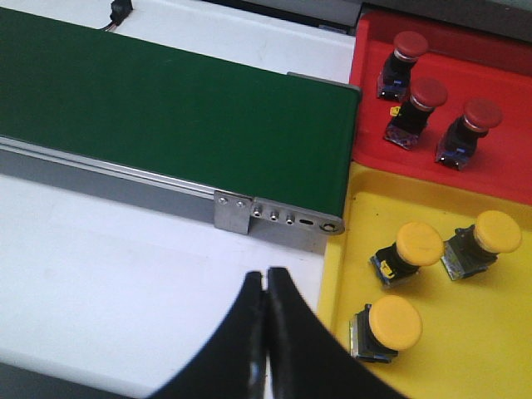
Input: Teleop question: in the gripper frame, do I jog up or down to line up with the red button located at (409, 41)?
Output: In gripper coordinates, the vertical direction toward the red button located at (409, 41) is up.
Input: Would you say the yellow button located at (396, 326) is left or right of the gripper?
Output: Right, judging by the image.
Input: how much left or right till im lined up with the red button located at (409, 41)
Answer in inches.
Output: Roughly 6.0 in right for the red button located at (409, 41).
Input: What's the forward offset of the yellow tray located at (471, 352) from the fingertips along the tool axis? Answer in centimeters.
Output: I'd say 19.0 cm.
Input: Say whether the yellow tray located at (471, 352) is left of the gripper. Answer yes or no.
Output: No.
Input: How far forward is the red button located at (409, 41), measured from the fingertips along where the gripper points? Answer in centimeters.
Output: Close to 38.2 cm.
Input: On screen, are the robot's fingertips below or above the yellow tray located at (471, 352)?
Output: The robot's fingertips appear above the yellow tray located at (471, 352) in the picture.
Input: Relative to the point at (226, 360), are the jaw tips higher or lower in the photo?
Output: In the photo, the jaw tips appear higher than the point at (226, 360).
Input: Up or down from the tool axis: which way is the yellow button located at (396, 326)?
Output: In the end effector's frame, pointing straight at the yellow button located at (396, 326) requires the gripper to move down.
